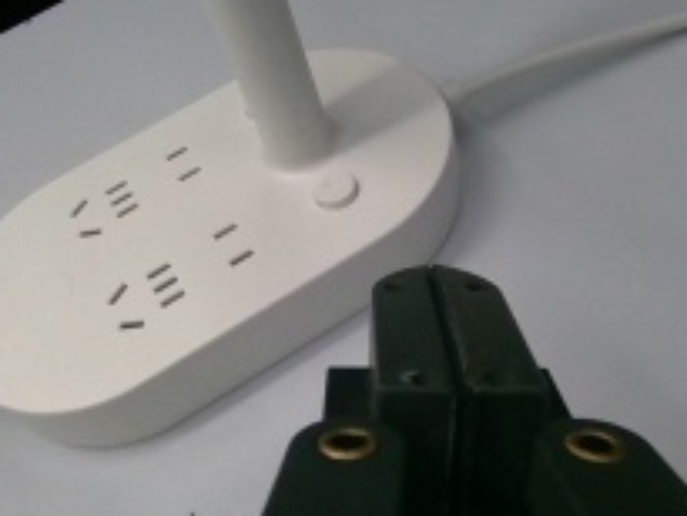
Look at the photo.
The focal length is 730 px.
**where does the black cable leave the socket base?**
The cable is white, not black, and it leaves from the end of the base at the upper right.

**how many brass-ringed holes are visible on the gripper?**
There are two brass-ringed holes, one on each side of the gripper.

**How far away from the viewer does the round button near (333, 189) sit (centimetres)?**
23.4 centimeters

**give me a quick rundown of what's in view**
A white rounded base with power sockets, a round button and an upright post sits on a pale, plain surface, with a cable running off to the upper right. The dark gripper is at the bottom right with its two fingers together, in front of the base.

